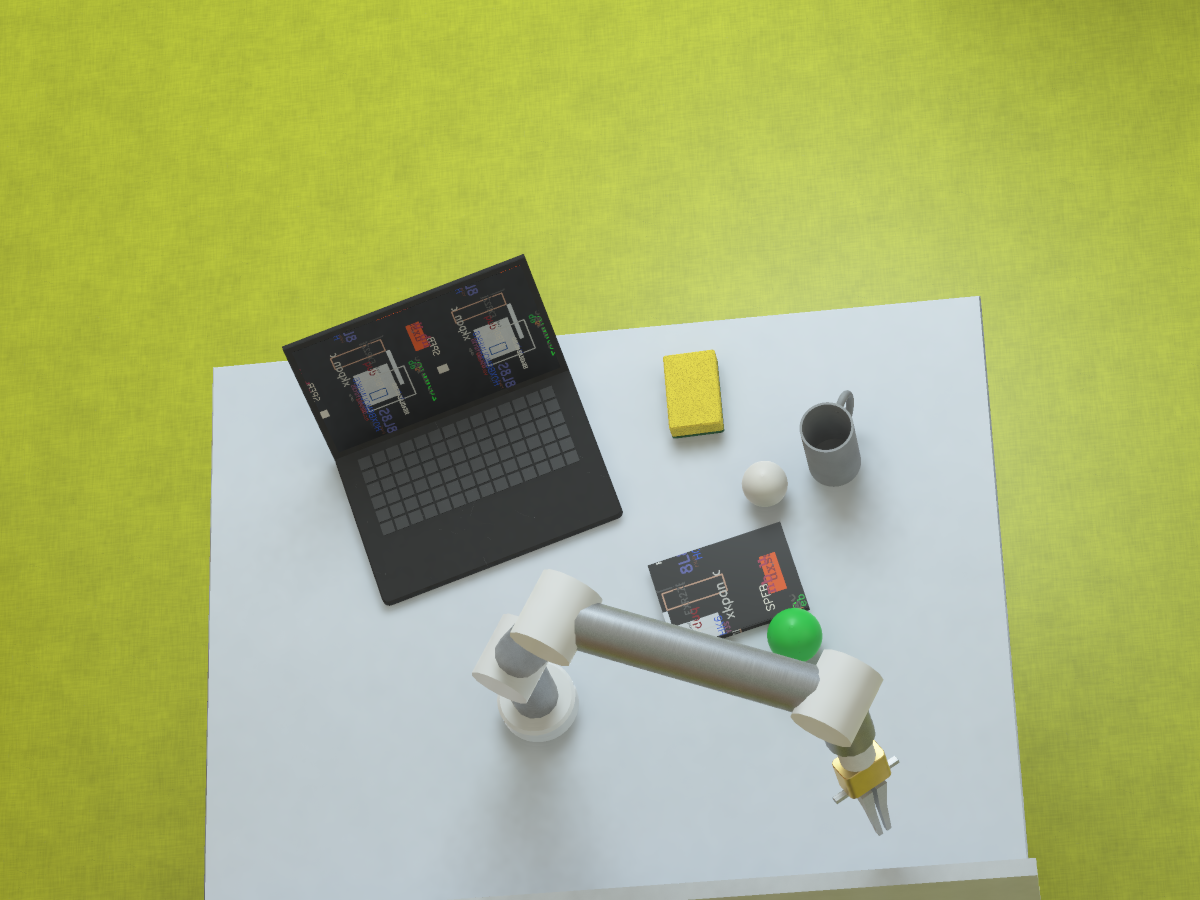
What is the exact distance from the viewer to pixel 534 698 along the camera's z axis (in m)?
3.847

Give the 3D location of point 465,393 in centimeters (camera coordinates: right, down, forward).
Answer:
(-17.0, -7.1, 409.0)

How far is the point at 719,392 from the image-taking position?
159.57 inches

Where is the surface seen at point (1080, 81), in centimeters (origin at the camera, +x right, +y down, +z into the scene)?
(72.9, -55.9, 491.6)

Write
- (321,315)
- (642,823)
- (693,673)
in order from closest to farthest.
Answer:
(693,673) → (642,823) → (321,315)

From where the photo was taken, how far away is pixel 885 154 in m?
4.920

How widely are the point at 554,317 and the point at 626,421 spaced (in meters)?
0.842

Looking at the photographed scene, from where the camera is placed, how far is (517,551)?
4.022 meters

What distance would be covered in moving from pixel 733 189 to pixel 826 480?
104.6 cm

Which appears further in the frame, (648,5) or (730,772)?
(648,5)

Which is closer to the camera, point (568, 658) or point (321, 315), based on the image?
point (568, 658)

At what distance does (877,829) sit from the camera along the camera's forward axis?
3.659m

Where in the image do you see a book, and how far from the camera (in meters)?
(730,583), 3.963 meters

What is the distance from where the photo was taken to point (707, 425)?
13.219 feet

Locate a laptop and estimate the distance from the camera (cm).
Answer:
(455,430), 409.8 cm

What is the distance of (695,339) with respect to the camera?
4109 millimetres

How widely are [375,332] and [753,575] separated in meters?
0.553

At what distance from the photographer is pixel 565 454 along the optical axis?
406.1 centimetres

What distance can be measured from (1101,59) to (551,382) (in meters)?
1.269
